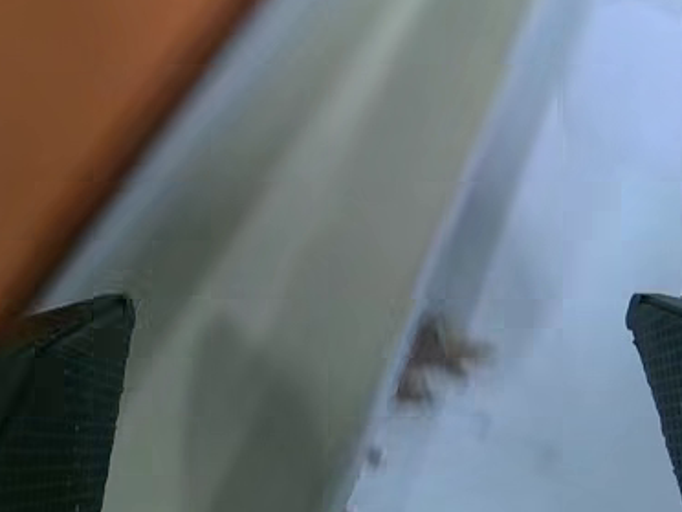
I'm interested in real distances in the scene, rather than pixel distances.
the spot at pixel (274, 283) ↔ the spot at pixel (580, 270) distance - 6.4 cm
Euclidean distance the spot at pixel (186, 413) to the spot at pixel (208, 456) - 0.9 cm
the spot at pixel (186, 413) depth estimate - 13.0 cm
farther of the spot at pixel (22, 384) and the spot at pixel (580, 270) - the spot at pixel (580, 270)
